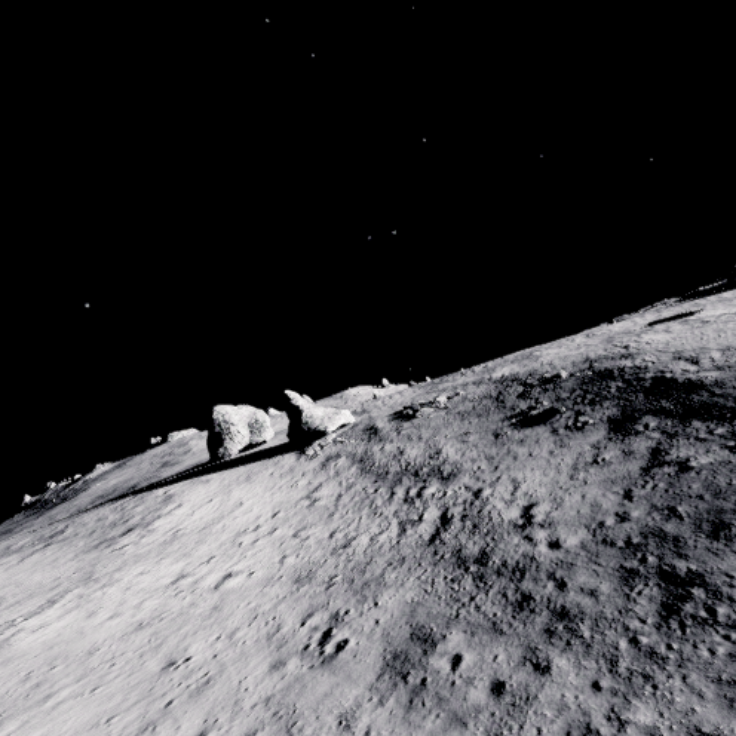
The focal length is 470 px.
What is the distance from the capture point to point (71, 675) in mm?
17388

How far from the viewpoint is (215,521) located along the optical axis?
3370 centimetres

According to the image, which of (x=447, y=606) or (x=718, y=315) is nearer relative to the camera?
(x=447, y=606)

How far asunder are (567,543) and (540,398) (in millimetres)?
22671

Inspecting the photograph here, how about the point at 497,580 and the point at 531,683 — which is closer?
the point at 531,683

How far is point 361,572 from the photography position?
2055cm

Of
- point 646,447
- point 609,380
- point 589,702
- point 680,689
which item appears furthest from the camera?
point 609,380

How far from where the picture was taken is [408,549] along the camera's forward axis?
70.0 ft

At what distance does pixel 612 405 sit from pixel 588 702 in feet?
81.0

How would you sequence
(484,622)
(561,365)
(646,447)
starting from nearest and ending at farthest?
(484,622)
(646,447)
(561,365)

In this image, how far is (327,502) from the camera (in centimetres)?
3230

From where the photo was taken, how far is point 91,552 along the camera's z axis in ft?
107

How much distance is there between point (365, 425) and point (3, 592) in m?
29.9

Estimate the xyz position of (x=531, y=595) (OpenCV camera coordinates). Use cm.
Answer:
(479, 665, 1354)

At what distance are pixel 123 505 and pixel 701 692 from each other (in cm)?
4797

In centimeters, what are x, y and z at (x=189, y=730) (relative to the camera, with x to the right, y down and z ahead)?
(-451, 924, 1230)

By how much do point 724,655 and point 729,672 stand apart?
1.72 feet

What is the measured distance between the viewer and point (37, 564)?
3254 cm

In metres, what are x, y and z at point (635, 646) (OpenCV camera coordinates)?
(5.53, 5.75, 9.47)

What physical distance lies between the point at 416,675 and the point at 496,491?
46.0 ft

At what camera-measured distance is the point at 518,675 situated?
1001 cm

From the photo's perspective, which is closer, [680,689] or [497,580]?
[680,689]

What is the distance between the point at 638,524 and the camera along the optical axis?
15293 mm
